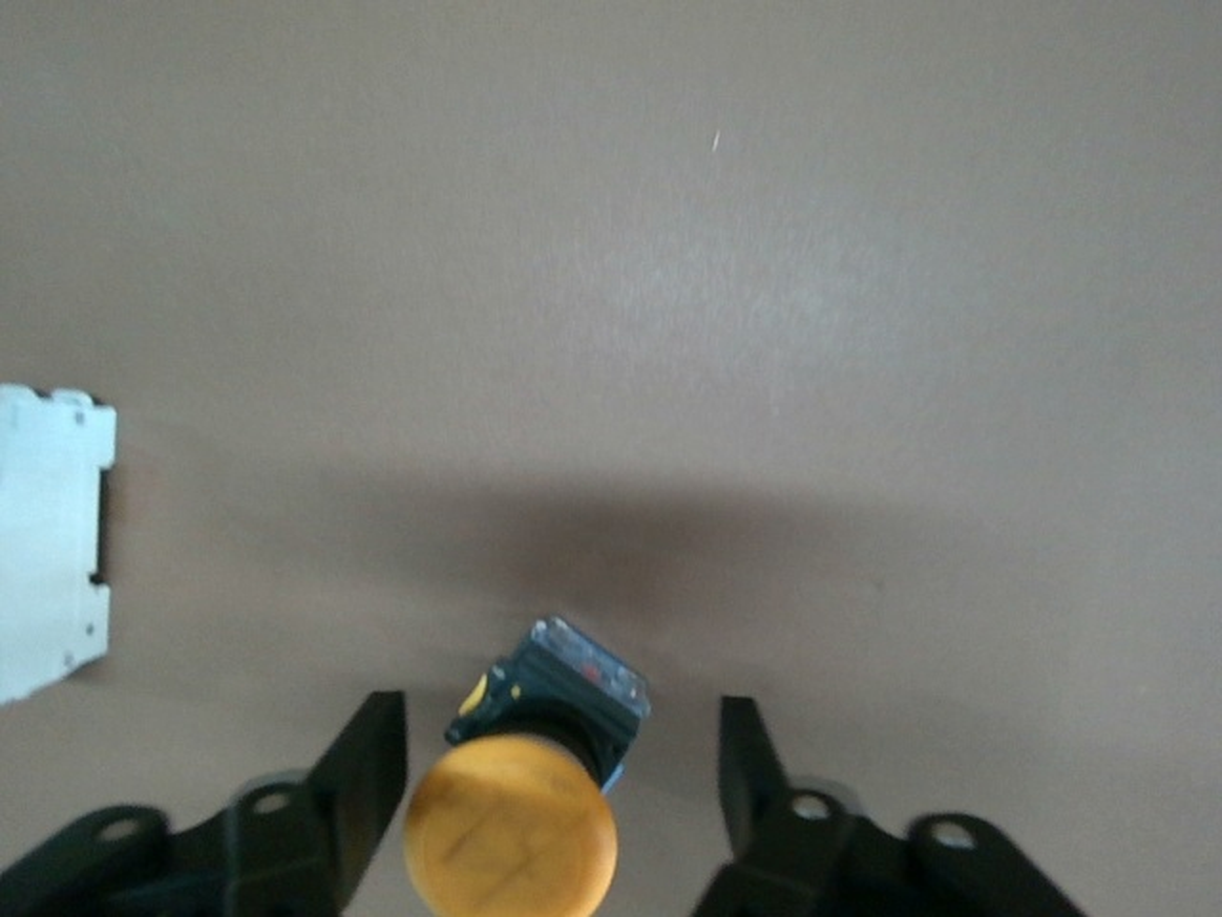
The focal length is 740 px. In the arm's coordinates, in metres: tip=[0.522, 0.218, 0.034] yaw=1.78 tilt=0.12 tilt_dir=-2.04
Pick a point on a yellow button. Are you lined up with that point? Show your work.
Yellow button: pixel (510, 826)
Spot straight below the gripper: (567, 730)
Error right in the image ≈ -0.005 m
Error up in the image ≈ -0.002 m
Image right, in the arm's axes = (cos(yaw), sin(yaw)) = (cos(1.78), sin(1.78)) = (-0.208, 0.978)
Image up, in the arm's axes = (-sin(yaw), cos(yaw)) = (-0.978, -0.208)
Move = error right × image right + error up × image up = -0.005 × (-0.208, 0.978) + (-0.002) × (-0.978, -0.208) = (0.003, -0.004) m
Target = tip + move = (0.522, 0.218) + (0.003, -0.004) = (0.525, 0.214) m
Distance to move = √(0.003² + (-0.004)²) = 0.005 m
Lined up (within 0.02 m)? 0.005 < 0.02, so yes
